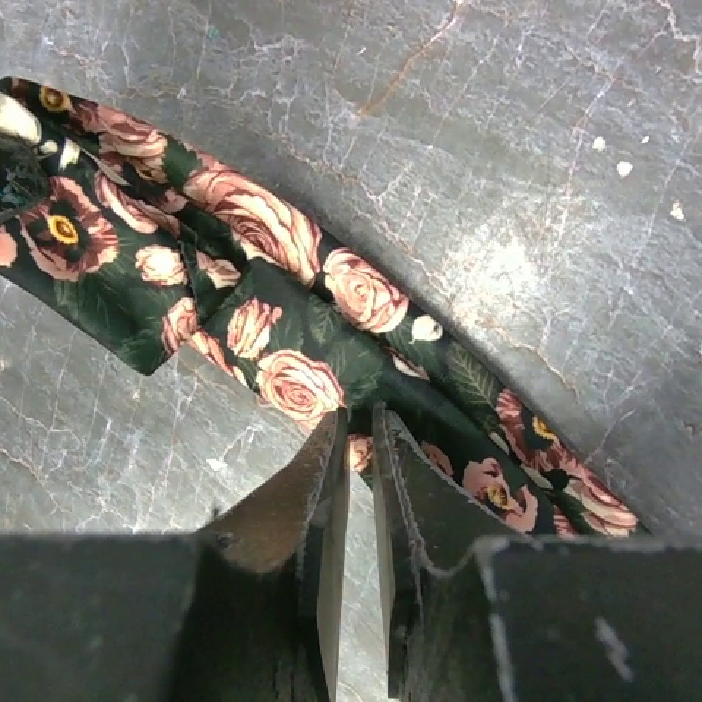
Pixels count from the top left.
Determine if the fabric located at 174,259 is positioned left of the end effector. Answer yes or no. yes
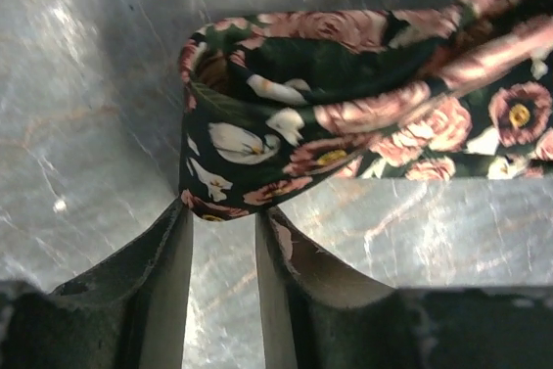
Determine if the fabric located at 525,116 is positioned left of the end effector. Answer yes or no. no
